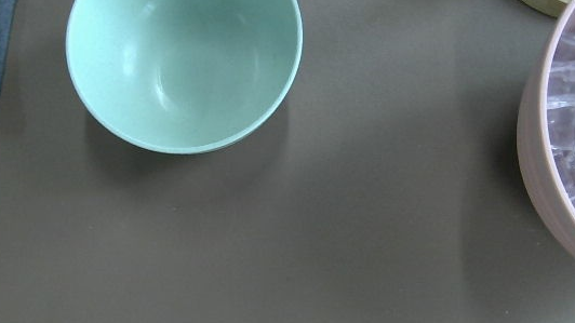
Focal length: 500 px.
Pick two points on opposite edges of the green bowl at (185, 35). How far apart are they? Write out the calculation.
True size ≈ 13.3 cm
Opposite edges: (66, 49), (301, 49)
Size in the image = 301 − 66 = 235 px
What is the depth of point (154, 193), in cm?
32.9
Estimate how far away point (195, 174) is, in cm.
33.0
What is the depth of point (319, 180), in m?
0.328
